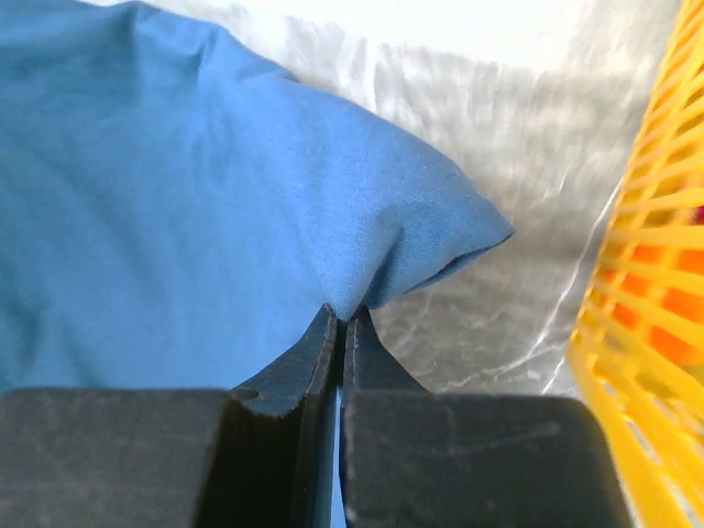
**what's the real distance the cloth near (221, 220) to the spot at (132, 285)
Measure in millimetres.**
~87 millimeters

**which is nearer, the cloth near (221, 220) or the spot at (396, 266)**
The spot at (396, 266)

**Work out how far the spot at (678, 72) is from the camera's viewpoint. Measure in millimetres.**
~226 millimeters

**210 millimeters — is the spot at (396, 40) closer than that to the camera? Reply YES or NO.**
NO

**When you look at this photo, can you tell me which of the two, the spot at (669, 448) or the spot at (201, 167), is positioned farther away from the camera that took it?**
The spot at (201, 167)

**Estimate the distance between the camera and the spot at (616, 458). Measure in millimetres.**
~169 millimeters

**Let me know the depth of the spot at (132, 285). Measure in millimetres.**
~329 millimeters

